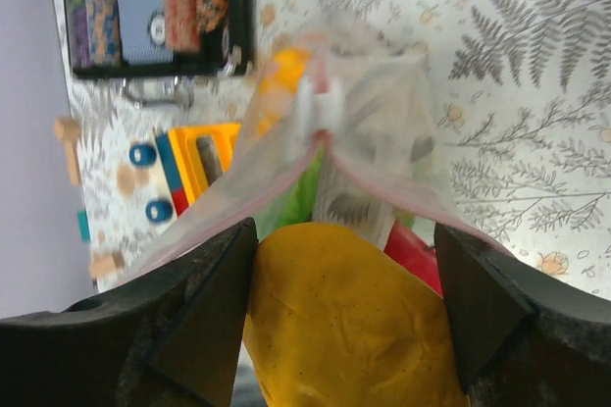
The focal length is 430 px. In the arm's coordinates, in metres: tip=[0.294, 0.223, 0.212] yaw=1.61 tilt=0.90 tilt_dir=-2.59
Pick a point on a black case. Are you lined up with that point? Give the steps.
Black case: at (202, 64)
Where the gripper would land if lowered vertically: (346, 228)
Offset right in the picture: about -0.281 m
Offset up in the picture: about 0.098 m
Picture right, in the arm's axes = (cos(yaw), sin(yaw)) = (cos(1.61), sin(1.61)) = (-0.039, 0.999)
Picture up, in the arm's axes = (-sin(yaw), cos(yaw)) = (-0.999, -0.039)
Move = offset right * picture right + offset up * picture up = -0.281 * (-0.039, 0.999) + 0.098 * (-0.999, -0.039) = (-0.087, -0.285) m
New position = tip + move = (0.294, 0.223) + (-0.087, -0.285) = (0.207, -0.062) m
Length of the move = sqrt((-0.087)^2 + (-0.285)^2) = 0.298 m
Lined up (within 0.02 m)? 0.298 >= 0.02, so no
